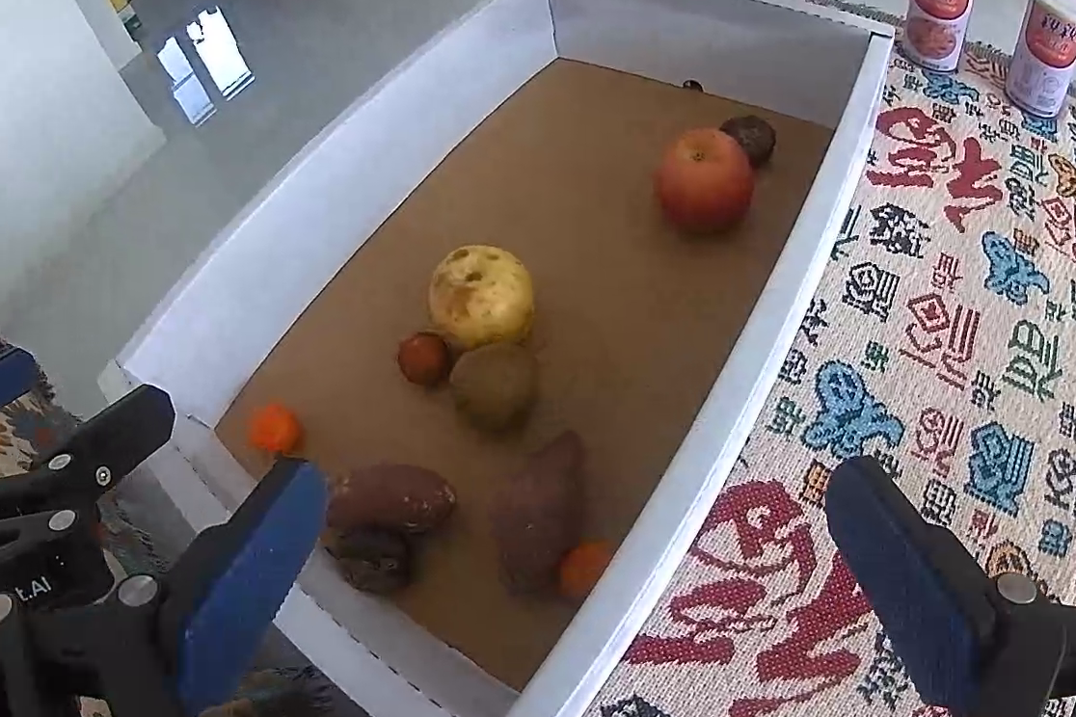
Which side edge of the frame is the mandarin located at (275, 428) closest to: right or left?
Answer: left
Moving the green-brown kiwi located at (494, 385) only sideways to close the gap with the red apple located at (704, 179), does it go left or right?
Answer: right
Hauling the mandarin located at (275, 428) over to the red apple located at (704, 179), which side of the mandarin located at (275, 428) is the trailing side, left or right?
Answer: left
